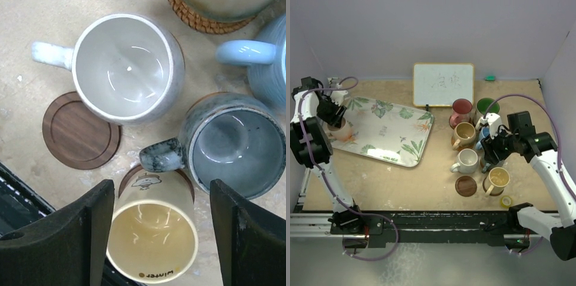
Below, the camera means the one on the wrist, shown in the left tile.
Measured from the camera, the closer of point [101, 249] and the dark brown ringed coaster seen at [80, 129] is point [101, 249].
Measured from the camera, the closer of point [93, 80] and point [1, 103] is point [93, 80].
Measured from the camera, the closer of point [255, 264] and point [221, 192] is point [255, 264].
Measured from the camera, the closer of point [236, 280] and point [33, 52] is point [236, 280].
